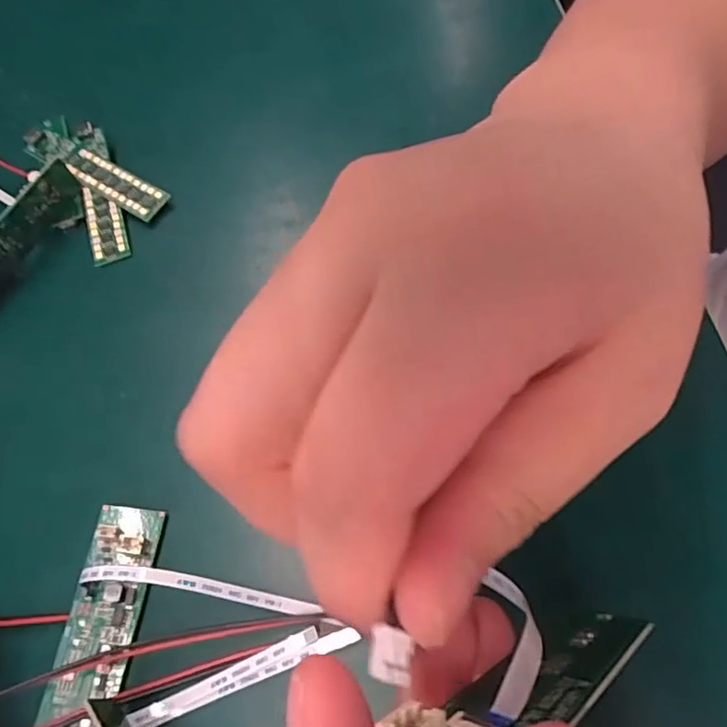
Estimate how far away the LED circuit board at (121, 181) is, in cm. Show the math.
Opposite edges: (64, 157), (161, 210)
Actual span ≈ 5.3 cm
Span in the image = √((161 - 64)² + (210 - 157)²) = 111 px
Focal length ≈ 570 px
Distance = focal length × actual span / span in the image = 570 × 5.3 / 111 = 27.2 cm
